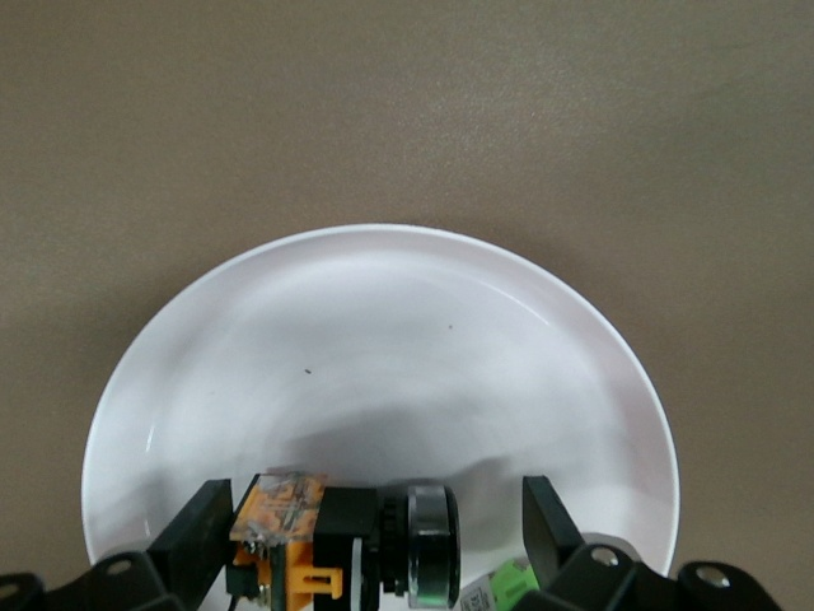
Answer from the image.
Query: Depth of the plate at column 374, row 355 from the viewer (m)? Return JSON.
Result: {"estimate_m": 0.159}
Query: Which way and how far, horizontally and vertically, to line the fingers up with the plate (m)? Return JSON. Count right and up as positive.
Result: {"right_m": 0.000, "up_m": 0.044}
